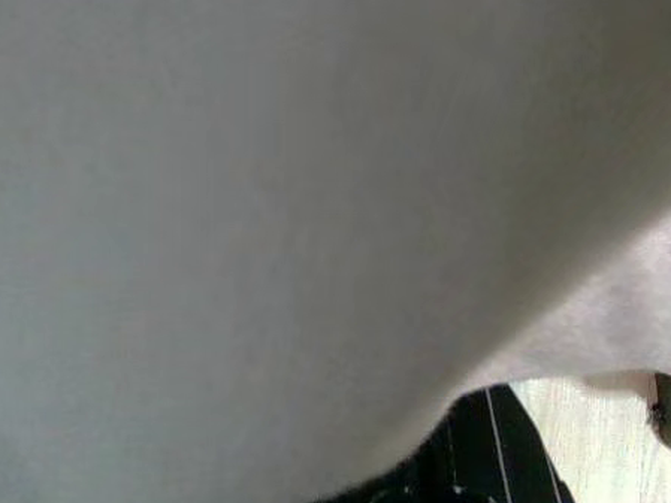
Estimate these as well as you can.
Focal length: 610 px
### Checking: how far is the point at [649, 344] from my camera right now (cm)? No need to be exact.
7

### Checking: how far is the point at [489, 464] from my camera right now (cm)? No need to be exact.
7

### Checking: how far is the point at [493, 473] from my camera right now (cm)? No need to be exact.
7

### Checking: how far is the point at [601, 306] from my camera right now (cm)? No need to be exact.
7

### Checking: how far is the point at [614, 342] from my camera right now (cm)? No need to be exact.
7

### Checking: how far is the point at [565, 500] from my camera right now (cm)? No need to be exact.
7

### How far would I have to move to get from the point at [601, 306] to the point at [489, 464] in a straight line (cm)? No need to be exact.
2

